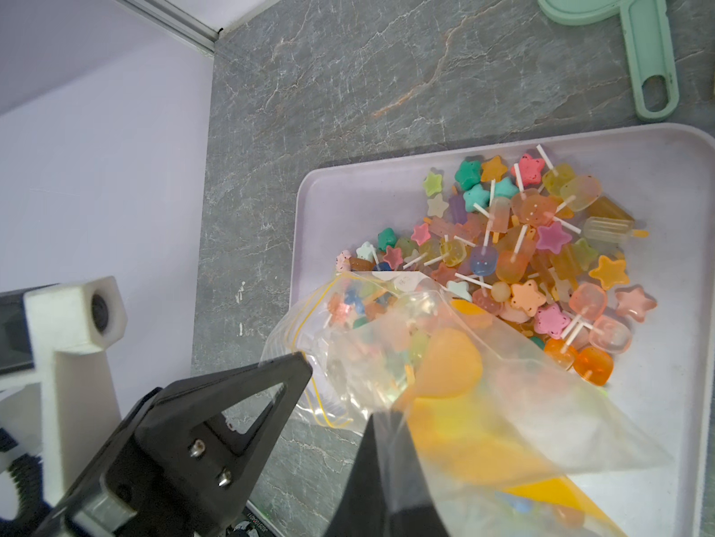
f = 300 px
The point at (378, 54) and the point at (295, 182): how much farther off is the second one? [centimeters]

Measured from the camera, the point at (295, 182) sits behind the point at (378, 54) by 8.4 cm.

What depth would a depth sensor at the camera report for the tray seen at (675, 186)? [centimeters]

The tray seen at (675, 186) has a depth from the camera of 17.4 cm.

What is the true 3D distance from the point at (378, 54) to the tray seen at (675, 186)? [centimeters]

Straight-line distance, the point at (378, 54) to the tray seen at (675, 186): 29.4 cm.

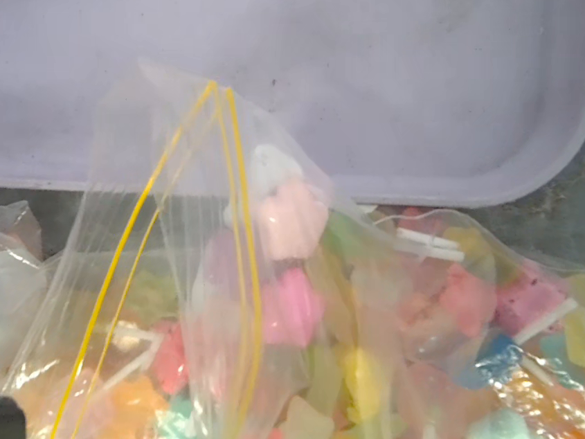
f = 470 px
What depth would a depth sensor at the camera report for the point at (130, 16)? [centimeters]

The point at (130, 16) has a depth from the camera of 16.7 cm.

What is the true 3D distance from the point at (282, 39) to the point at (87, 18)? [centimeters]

Straight-line distance, the point at (282, 39) to the point at (87, 18): 7.3 cm.

